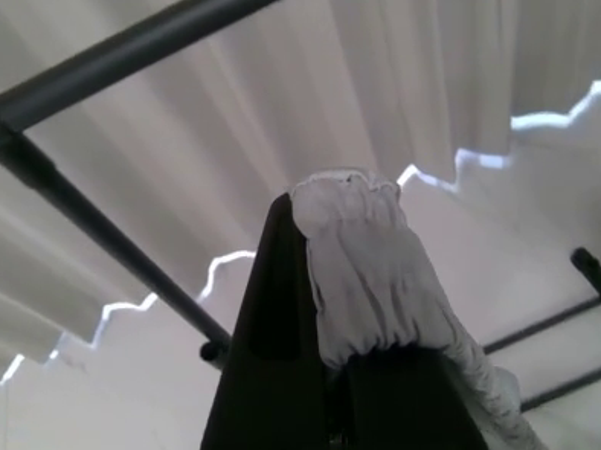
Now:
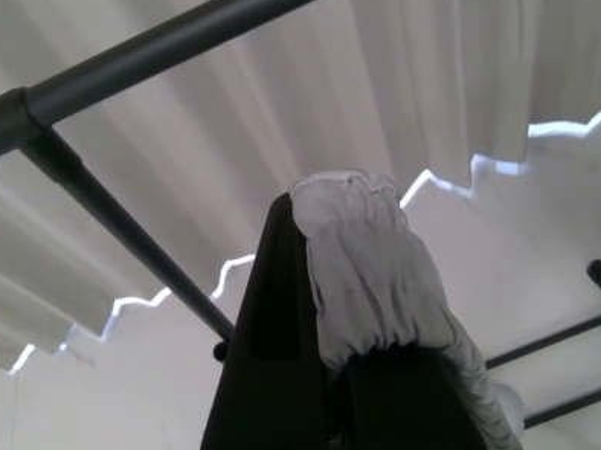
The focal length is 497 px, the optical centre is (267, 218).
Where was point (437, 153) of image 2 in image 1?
[421, 148]
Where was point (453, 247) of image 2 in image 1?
[440, 240]
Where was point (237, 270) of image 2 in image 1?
[226, 268]
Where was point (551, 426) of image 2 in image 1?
[540, 411]
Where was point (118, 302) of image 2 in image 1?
[107, 308]
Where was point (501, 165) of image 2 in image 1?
[485, 159]
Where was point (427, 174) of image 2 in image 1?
[413, 169]
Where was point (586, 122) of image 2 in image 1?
[567, 113]
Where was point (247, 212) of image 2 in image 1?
[234, 210]
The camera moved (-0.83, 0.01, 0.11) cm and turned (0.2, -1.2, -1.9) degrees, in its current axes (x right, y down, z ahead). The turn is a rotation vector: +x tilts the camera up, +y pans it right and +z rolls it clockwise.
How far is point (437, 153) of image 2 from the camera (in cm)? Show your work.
Same point in image 1: (421, 148)
Lens distortion: small
With the camera's turn undone = (421, 148) rotated by (-0.2, 1.2, 1.9) degrees = (435, 155)
Shift in x = 435 - 437 = -2 px, too small to triangulate
Depth by eye: about 138.8 cm
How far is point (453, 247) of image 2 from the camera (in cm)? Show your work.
Same point in image 1: (440, 240)
Lens distortion: small
With the camera's turn undone = (440, 240) rotated by (-0.2, 1.2, 1.9) degrees = (451, 248)
Shift in x = 451 - 453 = -2 px, too small to triangulate
Depth by eye: about 136.5 cm
